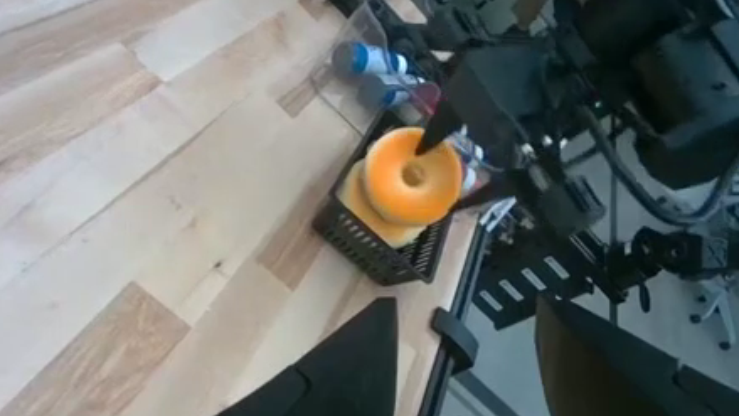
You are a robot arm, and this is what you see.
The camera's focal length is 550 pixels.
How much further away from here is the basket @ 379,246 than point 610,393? Roughly 37.0 cm
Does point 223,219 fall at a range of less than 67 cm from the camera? Yep
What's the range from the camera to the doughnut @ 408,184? Roughly 43.0 cm
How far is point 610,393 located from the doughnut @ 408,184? Roughly 36.2 cm
